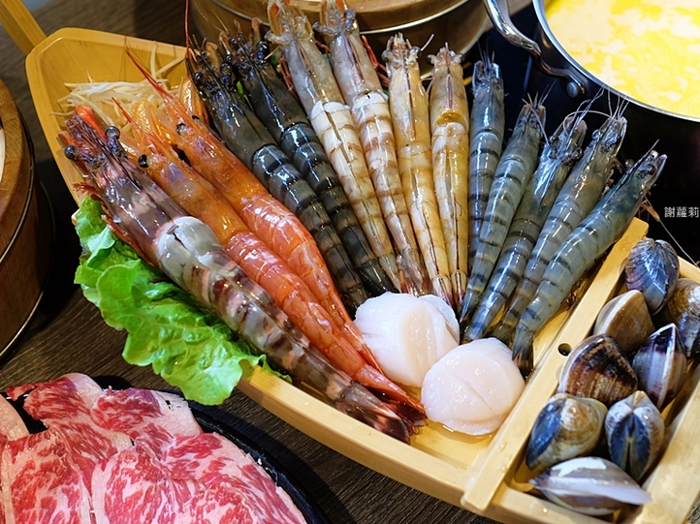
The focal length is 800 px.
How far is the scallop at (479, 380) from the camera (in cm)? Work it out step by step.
Edge pixels: (422, 386), (524, 386)
True size: about 4.9 cm
Size in the image = 524 - 422 = 102 px
Depth = focal length * true size / size in the image = 800 * 4.9 / 102 = 38.4 cm
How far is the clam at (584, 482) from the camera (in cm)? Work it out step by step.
Edge pixels: (533, 486), (639, 486)
True size: about 4.5 cm
Size in the image = 639 - 533 = 106 px
Depth = focal length * true size / size in the image = 800 * 4.5 / 106 = 34.0 cm
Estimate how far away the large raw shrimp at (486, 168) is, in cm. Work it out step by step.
Edge pixels: (478, 60), (473, 255)
True size: about 10.6 cm
Size in the image = sqrt((478 - 473)^2 + (255 - 60)^2) = 195 px
Depth = focal length * true size / size in the image = 800 * 10.6 / 195 = 43.5 cm
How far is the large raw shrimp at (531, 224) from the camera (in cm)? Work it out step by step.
Edge pixels: (580, 113), (471, 341)
True size: about 13.2 cm
Size in the image = sqrt((580 - 471)^2 + (341 - 113)^2) = 253 px
Depth = focal length * true size / size in the image = 800 * 13.2 / 253 = 41.7 cm
